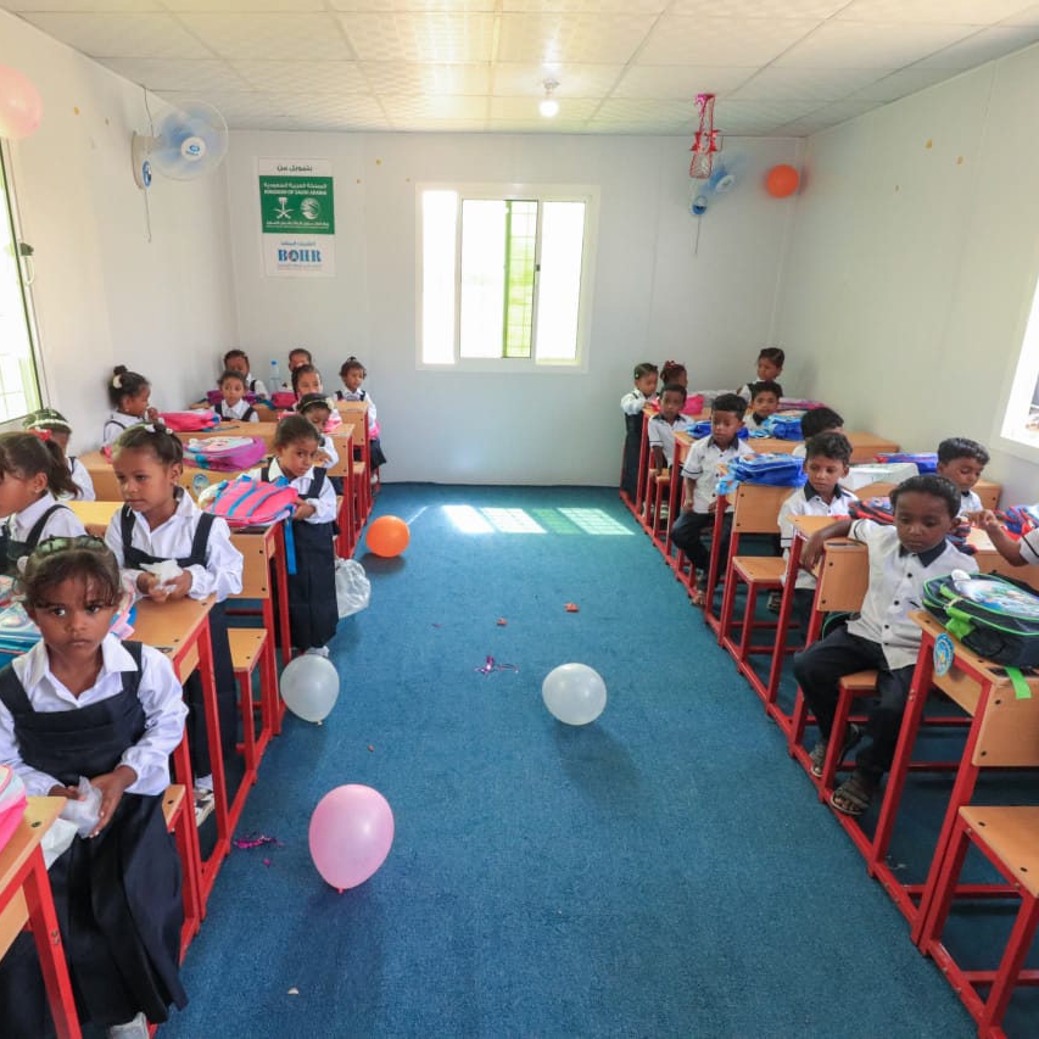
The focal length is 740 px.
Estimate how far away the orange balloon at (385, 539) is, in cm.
453.9
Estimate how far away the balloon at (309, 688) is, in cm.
277.9
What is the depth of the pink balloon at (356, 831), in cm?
202.3
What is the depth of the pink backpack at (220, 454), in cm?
360.4
